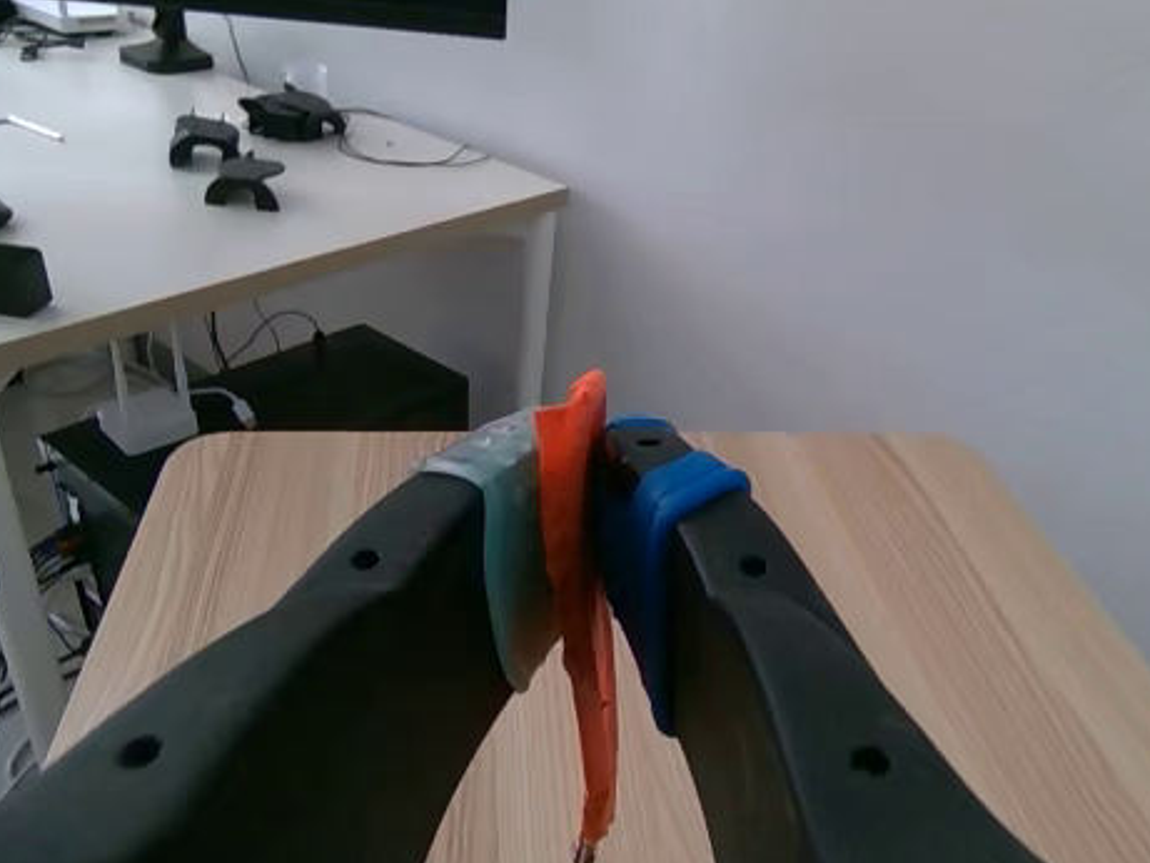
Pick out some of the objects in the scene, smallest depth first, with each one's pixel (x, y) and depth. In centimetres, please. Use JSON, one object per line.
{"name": "light blue object", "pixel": [502, 460], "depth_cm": 10.3}
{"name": "black plastic part", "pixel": [248, 175], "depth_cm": 103.0}
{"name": "black plastic part", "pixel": [190, 133], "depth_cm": 110.2}
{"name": "black plastic part", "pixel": [293, 115], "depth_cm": 123.1}
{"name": "black plastic part", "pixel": [170, 53], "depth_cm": 147.8}

